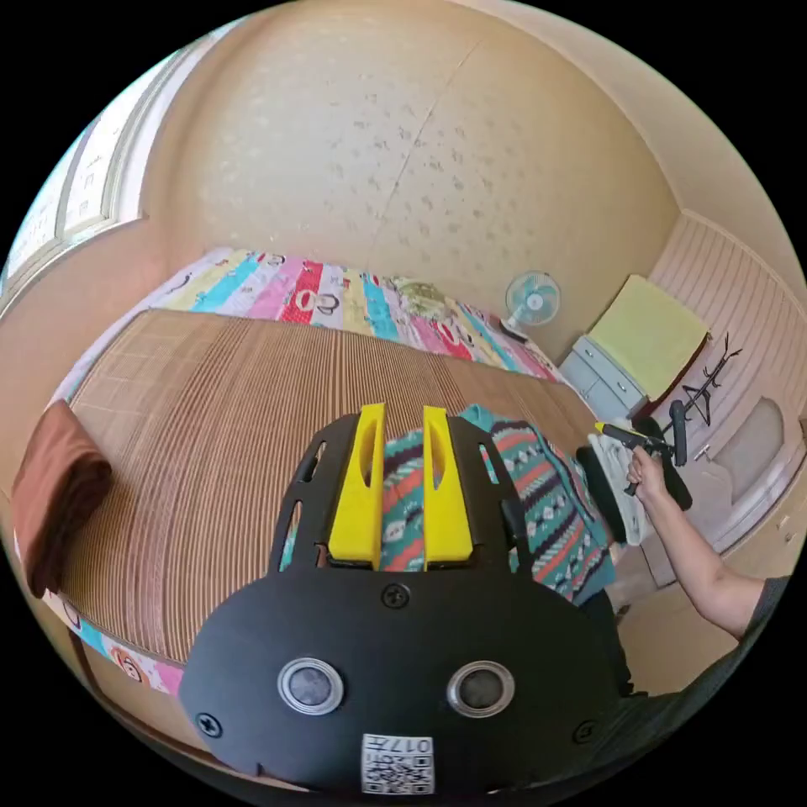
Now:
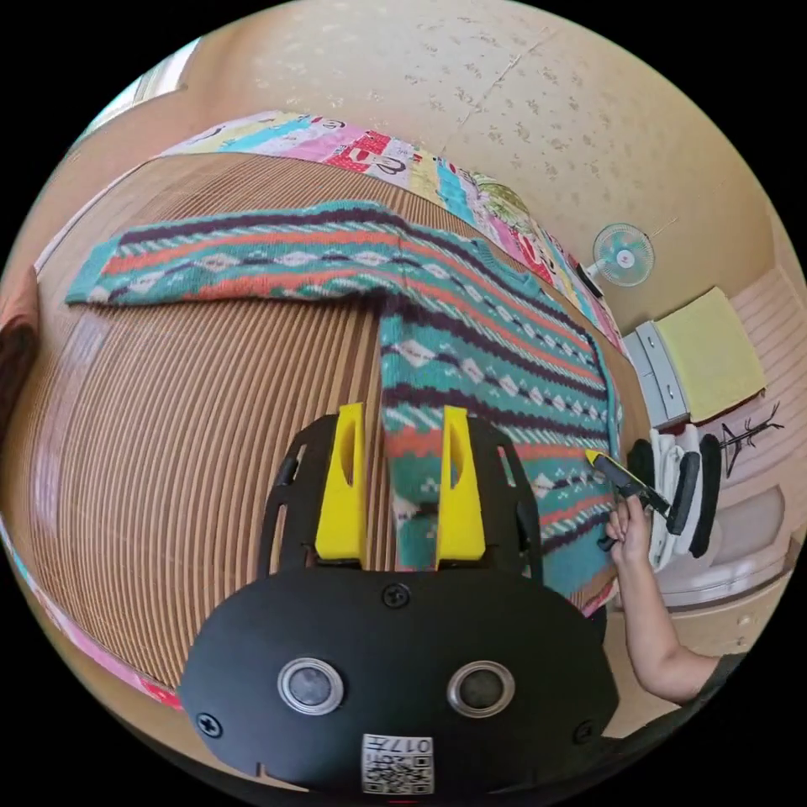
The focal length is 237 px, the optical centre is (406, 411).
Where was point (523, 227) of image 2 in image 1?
[440, 315]
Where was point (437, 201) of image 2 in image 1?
[366, 329]
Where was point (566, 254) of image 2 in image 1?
[486, 316]
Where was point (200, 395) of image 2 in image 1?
[263, 507]
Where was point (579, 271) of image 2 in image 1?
[501, 327]
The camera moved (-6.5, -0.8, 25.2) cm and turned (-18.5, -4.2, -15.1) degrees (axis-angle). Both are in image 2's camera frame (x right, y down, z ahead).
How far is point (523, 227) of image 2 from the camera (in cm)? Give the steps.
In image 1: (440, 315)
Lens distortion: too large to triangulate
Depth ≈ 87.7 cm
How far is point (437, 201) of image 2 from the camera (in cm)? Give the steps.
In image 1: (366, 329)
Lens distortion: too large to triangulate
Depth ≈ 56.0 cm
